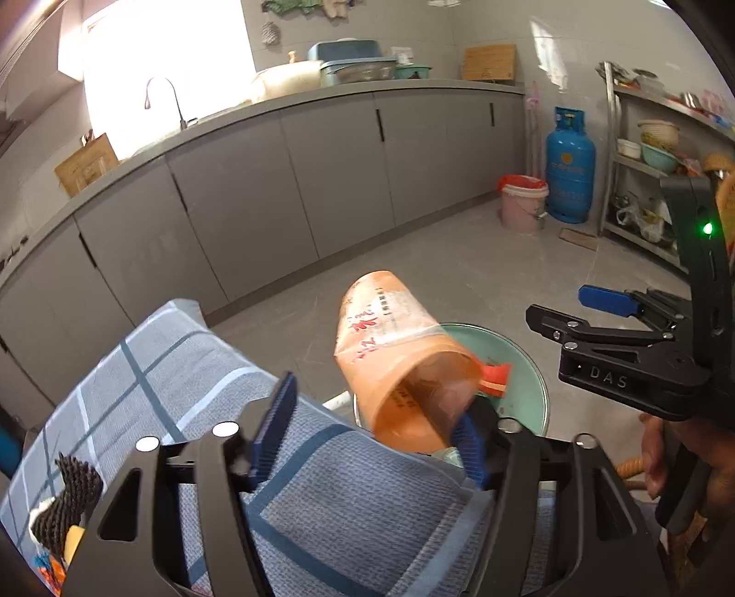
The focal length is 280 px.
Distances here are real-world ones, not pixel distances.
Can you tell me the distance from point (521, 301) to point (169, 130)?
5.723 ft

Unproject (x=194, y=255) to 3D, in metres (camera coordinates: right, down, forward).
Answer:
(-0.637, -0.160, 0.903)

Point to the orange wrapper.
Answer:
[400, 359]

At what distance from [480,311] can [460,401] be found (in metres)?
0.903

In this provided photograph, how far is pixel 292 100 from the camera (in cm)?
80.4

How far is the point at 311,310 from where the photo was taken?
1.067 metres

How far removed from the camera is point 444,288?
3.410ft

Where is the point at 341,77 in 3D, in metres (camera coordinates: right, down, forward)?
(-0.108, -0.940, 0.939)

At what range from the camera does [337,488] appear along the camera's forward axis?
135 millimetres

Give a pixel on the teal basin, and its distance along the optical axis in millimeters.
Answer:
(529, 363), 290 millimeters

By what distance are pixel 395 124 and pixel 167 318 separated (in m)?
1.150

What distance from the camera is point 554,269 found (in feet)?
3.334

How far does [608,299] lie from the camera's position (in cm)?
16.3

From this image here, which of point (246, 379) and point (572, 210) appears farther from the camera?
point (572, 210)

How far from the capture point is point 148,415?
0.188m

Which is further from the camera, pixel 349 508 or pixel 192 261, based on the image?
pixel 192 261

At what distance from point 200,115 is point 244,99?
245 mm

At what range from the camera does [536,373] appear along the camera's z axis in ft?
0.908

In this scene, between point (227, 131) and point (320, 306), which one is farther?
point (320, 306)
